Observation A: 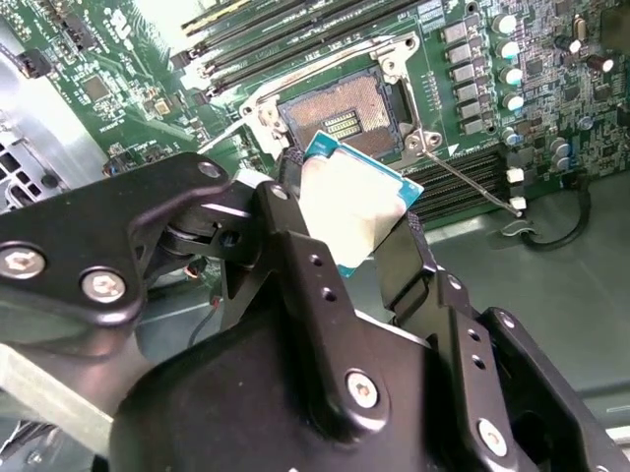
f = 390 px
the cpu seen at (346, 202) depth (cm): 14.4
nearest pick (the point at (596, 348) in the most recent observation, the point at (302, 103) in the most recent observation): point at (596, 348) in the most recent observation
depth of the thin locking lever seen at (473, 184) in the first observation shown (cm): 24.0
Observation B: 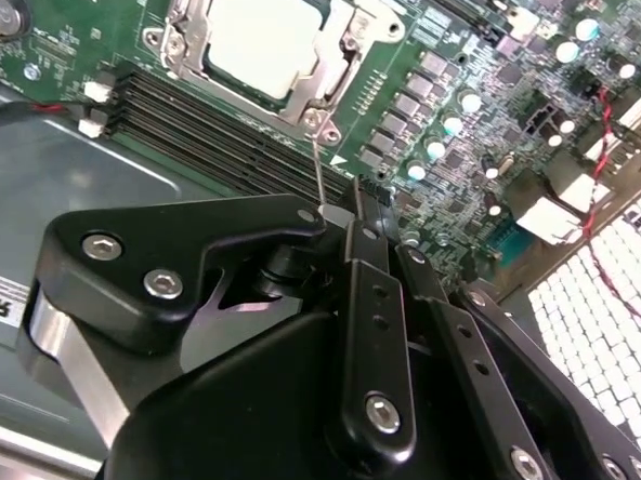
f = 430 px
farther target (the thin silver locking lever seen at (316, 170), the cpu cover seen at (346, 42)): thin silver locking lever
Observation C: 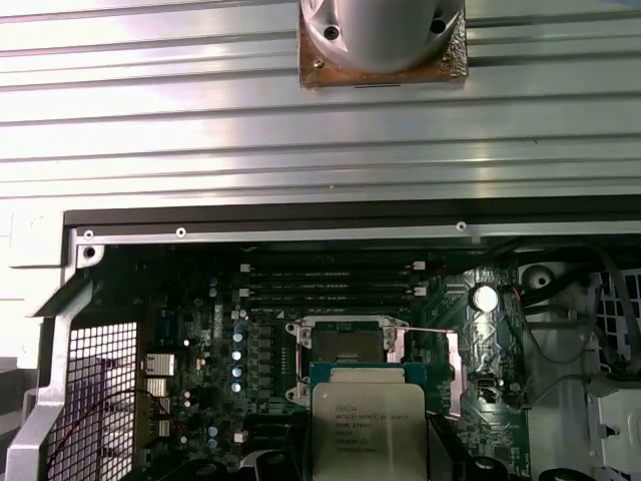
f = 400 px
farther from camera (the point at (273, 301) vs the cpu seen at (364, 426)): point at (273, 301)
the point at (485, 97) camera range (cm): 36.8
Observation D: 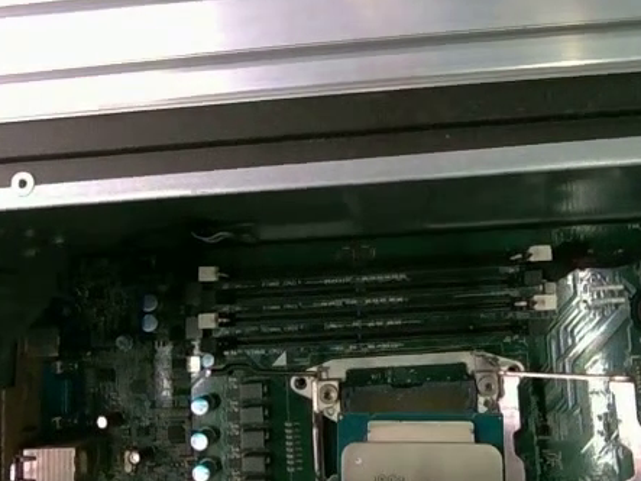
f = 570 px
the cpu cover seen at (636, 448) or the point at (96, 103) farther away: point at (96, 103)
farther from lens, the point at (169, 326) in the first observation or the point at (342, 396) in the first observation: point at (169, 326) in the first observation
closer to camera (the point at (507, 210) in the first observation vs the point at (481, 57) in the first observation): point at (481, 57) in the first observation
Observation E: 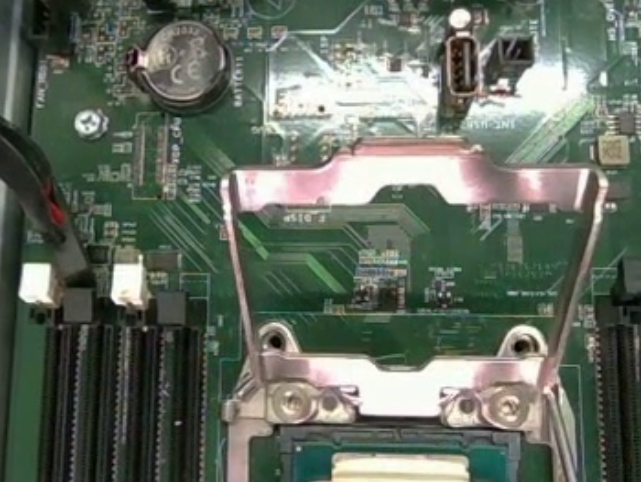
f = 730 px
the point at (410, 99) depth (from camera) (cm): 17.2
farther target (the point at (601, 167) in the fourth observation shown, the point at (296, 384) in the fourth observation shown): point at (296, 384) in the fourth observation shown
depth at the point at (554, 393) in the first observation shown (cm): 9.2
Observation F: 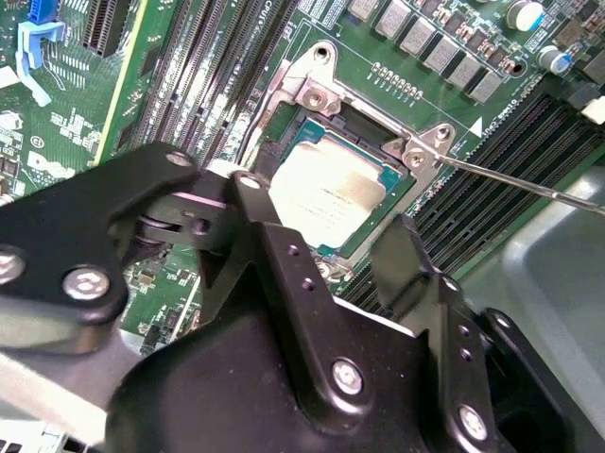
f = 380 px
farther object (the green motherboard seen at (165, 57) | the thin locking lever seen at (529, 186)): green motherboard
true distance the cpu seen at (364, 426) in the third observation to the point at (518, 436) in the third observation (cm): 24.7
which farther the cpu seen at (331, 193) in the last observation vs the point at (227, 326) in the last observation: cpu seen at (331, 193) in the last observation
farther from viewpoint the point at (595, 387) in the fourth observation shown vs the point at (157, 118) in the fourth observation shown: point at (595, 387) in the fourth observation shown
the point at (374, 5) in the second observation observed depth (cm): 17.3
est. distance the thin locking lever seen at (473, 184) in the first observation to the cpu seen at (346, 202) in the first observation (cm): 13.1
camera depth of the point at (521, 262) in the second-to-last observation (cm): 16.6
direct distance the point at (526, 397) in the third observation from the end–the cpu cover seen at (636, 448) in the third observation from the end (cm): 5.9
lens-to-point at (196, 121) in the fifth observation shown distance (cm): 17.5
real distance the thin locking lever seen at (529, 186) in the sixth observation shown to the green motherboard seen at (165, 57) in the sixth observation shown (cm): 12.4
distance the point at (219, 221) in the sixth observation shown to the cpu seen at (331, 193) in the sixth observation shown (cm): 6.0
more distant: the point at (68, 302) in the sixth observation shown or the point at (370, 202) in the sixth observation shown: point at (370, 202) in the sixth observation shown
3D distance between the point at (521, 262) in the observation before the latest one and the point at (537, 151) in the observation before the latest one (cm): 2.6
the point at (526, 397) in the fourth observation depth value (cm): 24.5
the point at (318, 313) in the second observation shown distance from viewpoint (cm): 9.0
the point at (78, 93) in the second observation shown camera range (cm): 21.8
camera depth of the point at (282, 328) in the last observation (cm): 7.1
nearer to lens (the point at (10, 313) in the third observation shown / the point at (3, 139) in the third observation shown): point at (10, 313) in the third observation shown
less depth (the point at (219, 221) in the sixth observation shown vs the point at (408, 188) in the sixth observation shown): point at (219, 221) in the sixth observation shown
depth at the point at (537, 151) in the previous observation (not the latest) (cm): 16.9
